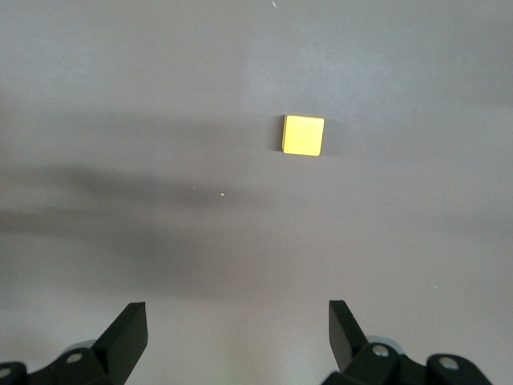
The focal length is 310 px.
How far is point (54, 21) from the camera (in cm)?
41.7
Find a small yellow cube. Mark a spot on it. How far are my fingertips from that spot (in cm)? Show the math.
Where the fingertips would meet: pixel (238, 306), depth ≈ 16.4 cm
Small yellow cube: pixel (301, 130), depth ≈ 40.5 cm
Forward = object depth - fingertip depth = 40.5 - 16.4 = 24.1 cm
Right of the fingertips ≈ 6.7 cm
Down from the fingertips ≈ -14.2 cm
Total distance = √(forward² + right² + down²) = √(24.1² + 6.7² + (-14.2)²) = 28.8 cm
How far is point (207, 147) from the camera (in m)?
0.46
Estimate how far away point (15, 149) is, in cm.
47.1
